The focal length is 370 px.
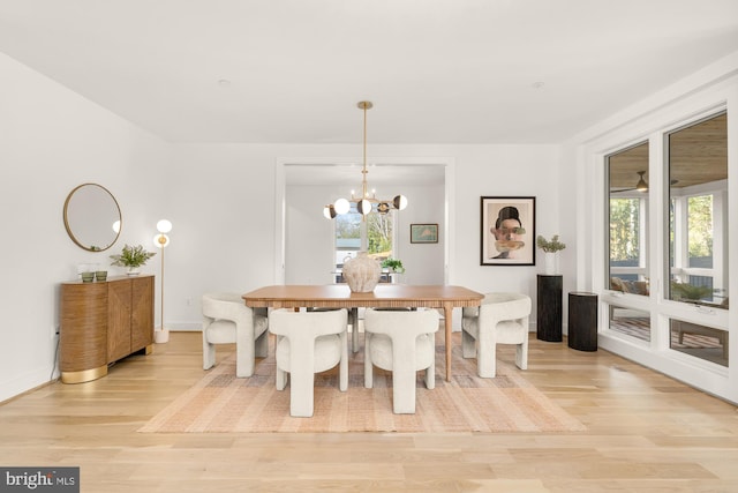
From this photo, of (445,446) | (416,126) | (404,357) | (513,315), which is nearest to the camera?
(445,446)

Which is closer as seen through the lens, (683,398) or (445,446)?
(445,446)

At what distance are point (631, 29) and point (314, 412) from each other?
3.38 meters

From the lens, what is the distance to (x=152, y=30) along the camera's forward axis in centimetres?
249

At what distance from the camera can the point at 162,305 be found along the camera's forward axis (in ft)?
15.8

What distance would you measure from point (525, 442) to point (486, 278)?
10.4ft

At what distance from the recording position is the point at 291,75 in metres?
3.14

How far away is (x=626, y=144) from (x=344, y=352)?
3832 millimetres

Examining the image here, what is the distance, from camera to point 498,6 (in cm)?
222

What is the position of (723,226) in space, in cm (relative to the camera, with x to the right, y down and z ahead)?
(286, -16, 300)

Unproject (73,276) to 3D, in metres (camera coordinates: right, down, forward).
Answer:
(-2.79, 0.28, 3.50)

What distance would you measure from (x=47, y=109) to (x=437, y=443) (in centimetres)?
414

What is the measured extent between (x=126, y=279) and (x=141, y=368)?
0.89 meters

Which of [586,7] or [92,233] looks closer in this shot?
[586,7]

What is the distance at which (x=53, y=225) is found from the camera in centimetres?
330

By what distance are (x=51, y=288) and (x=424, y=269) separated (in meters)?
6.33

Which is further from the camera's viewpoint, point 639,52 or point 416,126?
point 416,126

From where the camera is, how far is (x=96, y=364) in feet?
10.9

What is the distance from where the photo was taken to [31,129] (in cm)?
309

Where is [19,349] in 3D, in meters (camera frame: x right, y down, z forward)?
(-2.80, 0.82, 2.97)

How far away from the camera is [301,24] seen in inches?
95.1

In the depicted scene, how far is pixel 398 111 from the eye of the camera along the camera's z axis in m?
3.96

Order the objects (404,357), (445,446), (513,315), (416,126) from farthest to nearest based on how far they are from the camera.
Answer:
(416,126)
(513,315)
(404,357)
(445,446)
